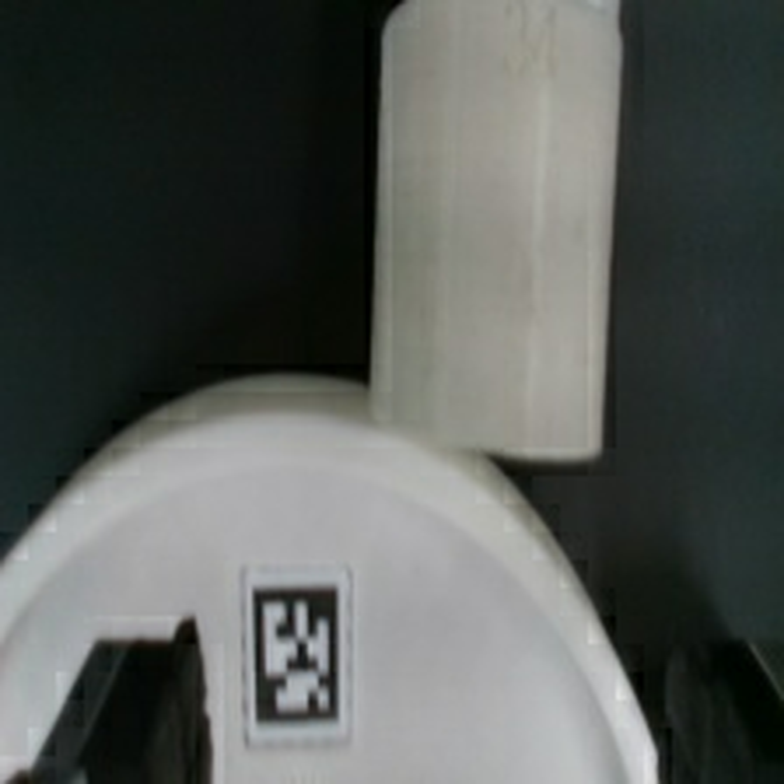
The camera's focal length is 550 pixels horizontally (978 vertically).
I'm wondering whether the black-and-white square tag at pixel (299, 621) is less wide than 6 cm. yes
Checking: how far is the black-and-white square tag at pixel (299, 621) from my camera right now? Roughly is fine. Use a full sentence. The depth of the black-and-white square tag at pixel (299, 621) is 13 cm.
